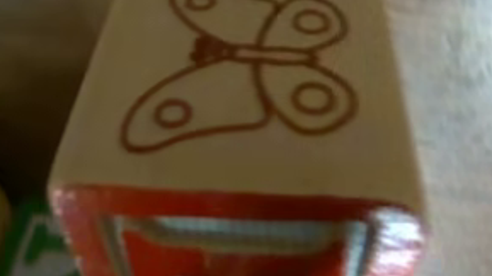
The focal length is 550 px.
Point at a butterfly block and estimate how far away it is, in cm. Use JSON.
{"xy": [235, 196], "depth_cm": 4.4}
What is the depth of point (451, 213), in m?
0.092
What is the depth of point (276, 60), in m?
0.053
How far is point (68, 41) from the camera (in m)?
0.073
